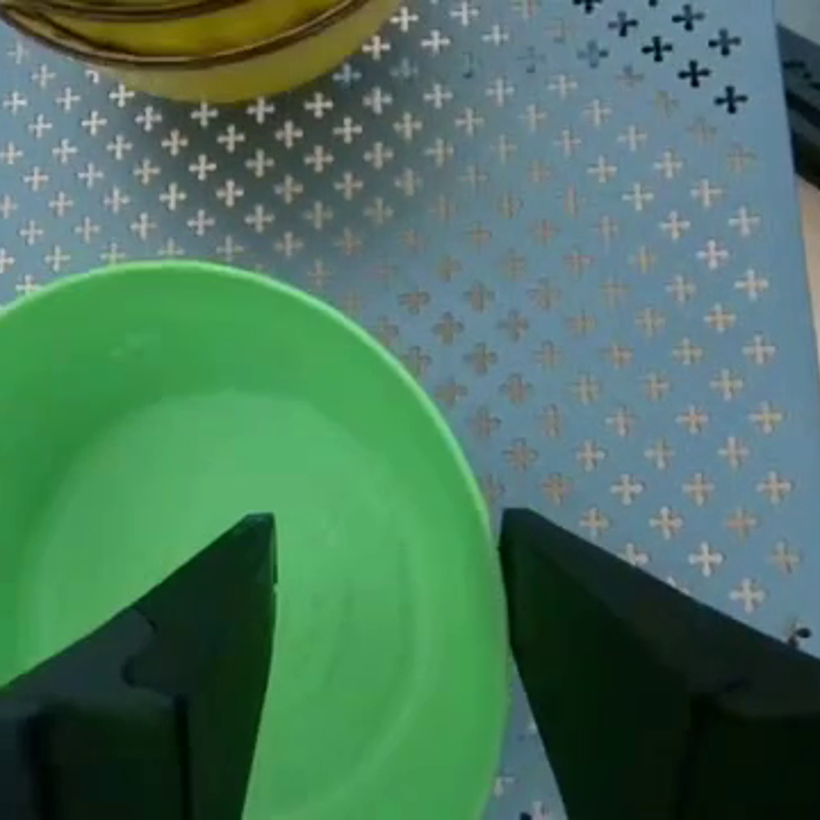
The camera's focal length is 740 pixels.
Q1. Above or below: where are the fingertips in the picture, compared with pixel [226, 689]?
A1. above

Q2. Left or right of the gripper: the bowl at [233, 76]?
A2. left

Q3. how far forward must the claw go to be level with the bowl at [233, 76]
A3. 80 millimeters

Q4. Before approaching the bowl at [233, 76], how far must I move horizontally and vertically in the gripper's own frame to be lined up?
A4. left: 29 millimeters; up: 69 millimeters

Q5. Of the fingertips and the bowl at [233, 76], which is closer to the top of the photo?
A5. the bowl at [233, 76]

